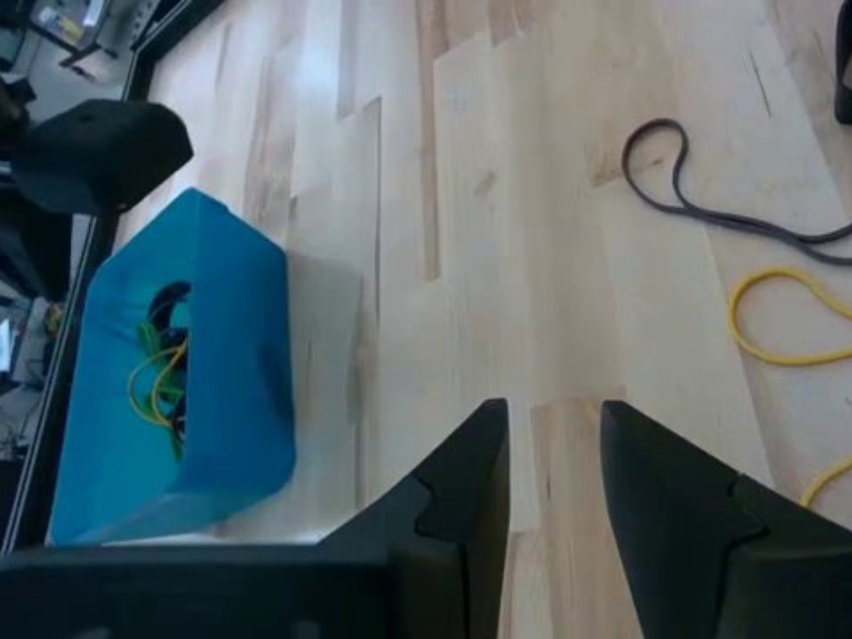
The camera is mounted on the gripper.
In this picture, the blue bin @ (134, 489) is left of the gripper or right? left
If the hand keeps moving straight where it points, how far until the fingertips are level with the blue bin, in mm? No need to be exact. Number only. 191
Should the gripper go up or down in the onboard camera view so it's aimed squarely at the blue bin? down
